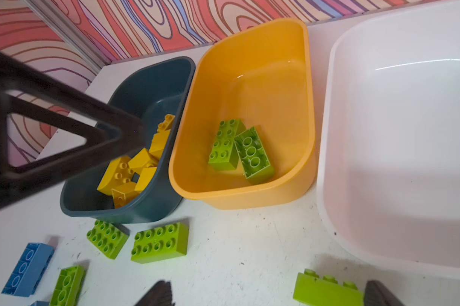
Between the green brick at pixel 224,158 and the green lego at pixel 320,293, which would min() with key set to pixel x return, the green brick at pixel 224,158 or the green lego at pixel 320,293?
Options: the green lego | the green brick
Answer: the green brick
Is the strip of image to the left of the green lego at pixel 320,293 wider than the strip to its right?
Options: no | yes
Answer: yes
